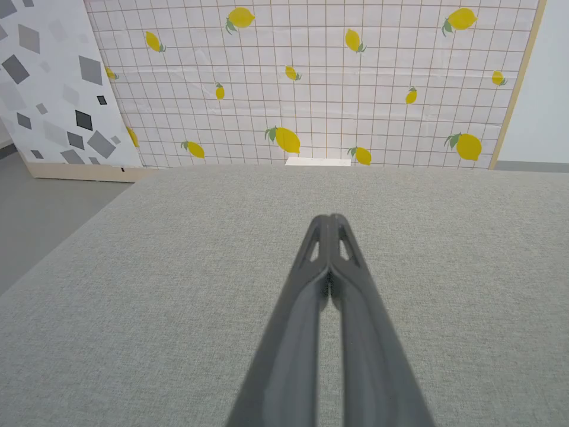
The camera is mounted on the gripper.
### So how far away from us is point (523, 277) in this picture? A rough figure will do.
About 0.23 metres

### So how far away from us is point (238, 22) in this picture? A rough figure will do.
About 0.78 metres

### So how far away from us is point (383, 182) in this picture? A rough figure will do.
About 0.39 metres

### So how far away from us is point (9, 279) in this picture? A rough figure will do.
About 0.83 metres

### So how far away from us is point (463, 68) in this picture? A rough figure will do.
About 0.72 metres

### So how far away from us is point (405, 263) in this picture? A rough figure will do.
About 0.26 metres

